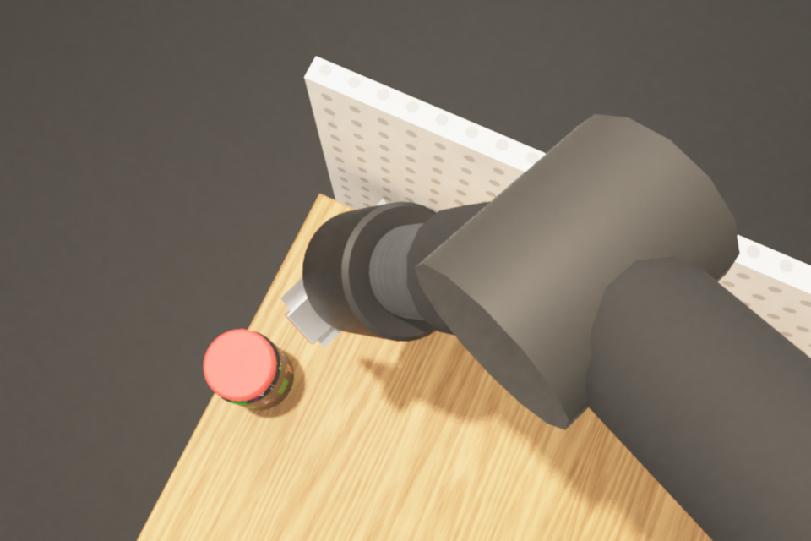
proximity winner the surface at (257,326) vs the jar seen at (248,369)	the jar seen at (248,369)
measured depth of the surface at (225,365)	22.2in
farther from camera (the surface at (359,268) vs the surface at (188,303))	the surface at (188,303)
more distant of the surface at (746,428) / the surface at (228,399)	the surface at (228,399)
